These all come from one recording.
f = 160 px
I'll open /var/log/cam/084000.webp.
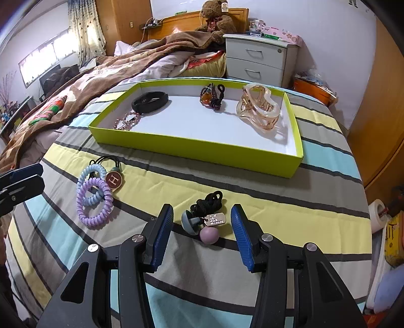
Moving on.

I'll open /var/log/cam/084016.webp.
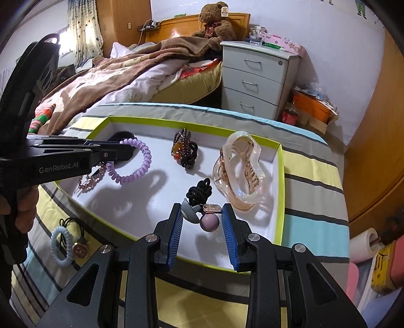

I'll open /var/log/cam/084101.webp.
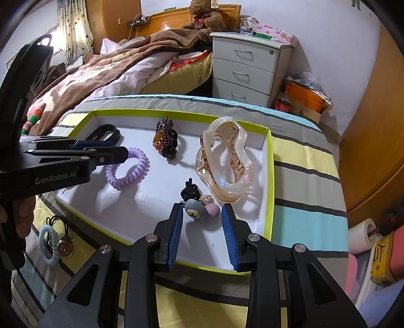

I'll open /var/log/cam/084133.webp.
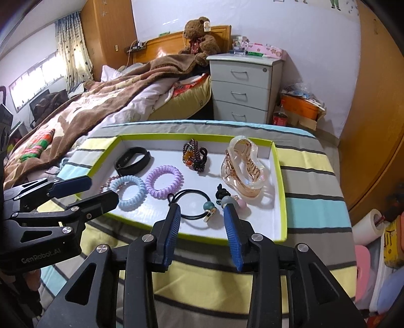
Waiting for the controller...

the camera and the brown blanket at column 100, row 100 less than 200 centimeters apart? Yes.
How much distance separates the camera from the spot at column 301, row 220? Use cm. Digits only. 15.8
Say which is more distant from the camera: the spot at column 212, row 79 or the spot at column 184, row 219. spot at column 212, row 79
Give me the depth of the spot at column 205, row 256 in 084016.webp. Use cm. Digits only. 12.9
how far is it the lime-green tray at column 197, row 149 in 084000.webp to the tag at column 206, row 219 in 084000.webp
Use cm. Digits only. 7.0
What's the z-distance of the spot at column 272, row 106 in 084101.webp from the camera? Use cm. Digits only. 87.1
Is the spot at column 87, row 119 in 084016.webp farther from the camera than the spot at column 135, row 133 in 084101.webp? Yes.
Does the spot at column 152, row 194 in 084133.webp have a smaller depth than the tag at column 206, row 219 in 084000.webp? No.
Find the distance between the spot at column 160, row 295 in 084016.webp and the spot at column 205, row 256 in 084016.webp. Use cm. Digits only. 6.0
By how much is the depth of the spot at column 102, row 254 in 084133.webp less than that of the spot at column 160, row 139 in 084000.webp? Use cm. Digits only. 9.7
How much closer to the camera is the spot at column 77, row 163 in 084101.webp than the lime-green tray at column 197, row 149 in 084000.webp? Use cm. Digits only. 7.5
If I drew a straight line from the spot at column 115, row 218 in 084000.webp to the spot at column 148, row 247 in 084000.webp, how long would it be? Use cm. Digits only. 8.5
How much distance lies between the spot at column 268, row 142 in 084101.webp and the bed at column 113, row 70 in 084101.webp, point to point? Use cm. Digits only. 89.9
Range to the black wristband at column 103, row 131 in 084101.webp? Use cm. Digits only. 20.6
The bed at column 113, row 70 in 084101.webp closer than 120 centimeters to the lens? Yes.
